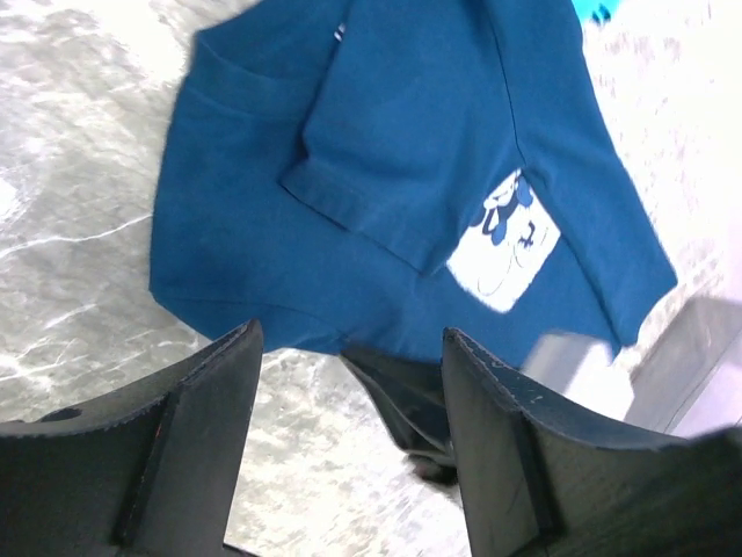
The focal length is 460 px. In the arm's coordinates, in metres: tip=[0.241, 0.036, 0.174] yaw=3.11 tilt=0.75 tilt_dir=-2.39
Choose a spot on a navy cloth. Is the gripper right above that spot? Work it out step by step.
Navy cloth: at (390, 173)
Where the gripper would land: (216, 226)
Offset right in the image: about 0.119 m
Offset up in the image: about 0.024 m
Image right, in the arm's axes = (cos(yaw), sin(yaw)) = (cos(3.11), sin(3.11)) = (-1.000, 0.032)
Image up, in the arm's axes = (-sin(yaw), cos(yaw)) = (-0.032, -1.000)
Move = offset right * image right + offset up * image up = 0.119 * (-1.000, 0.032) + 0.024 * (-0.032, -1.000) = (-0.120, -0.020) m
New position = tip + move = (0.241, 0.036) + (-0.120, -0.020) = (0.121, 0.016) m
Length of the move = sqrt((-0.120)^2 + (-0.020)^2) = 0.122 m
Lined up (within 0.02 m)? 0.122 >= 0.02, so no
